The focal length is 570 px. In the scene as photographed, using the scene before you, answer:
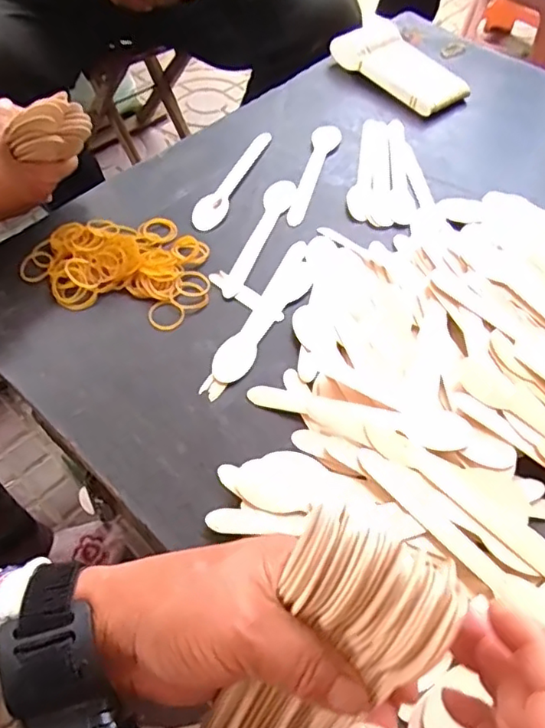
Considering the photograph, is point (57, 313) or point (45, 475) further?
point (45, 475)

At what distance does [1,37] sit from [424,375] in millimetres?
658

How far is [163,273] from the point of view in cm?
47.3

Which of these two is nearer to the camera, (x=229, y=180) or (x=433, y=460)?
(x=433, y=460)

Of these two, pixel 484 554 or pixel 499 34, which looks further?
pixel 499 34

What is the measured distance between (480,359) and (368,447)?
109 millimetres

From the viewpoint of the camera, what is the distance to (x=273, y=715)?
0.247 metres

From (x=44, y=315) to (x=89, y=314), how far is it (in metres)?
0.036

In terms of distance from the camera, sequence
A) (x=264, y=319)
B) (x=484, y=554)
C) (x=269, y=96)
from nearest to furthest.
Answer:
(x=484, y=554) → (x=264, y=319) → (x=269, y=96)

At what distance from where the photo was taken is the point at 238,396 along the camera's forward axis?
0.422 m

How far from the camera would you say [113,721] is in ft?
0.763

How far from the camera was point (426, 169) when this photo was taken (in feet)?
1.894

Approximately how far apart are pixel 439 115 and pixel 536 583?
49.3 cm

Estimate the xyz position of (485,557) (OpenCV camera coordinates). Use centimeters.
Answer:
(13.2, 11.9, 35.4)

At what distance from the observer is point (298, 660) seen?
21.7 centimetres

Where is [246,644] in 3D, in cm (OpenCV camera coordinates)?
(-1.0, 10.6, 21.6)

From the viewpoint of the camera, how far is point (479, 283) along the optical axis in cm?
45.0

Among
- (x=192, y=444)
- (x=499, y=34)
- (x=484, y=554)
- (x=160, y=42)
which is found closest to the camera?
(x=484, y=554)

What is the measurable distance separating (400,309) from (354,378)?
0.070 m

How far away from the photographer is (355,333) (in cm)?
44.5

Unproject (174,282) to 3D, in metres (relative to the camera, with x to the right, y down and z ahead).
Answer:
(-0.081, -0.067, 0.475)

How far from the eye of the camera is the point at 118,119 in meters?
1.175

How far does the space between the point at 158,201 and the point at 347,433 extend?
28.9 cm
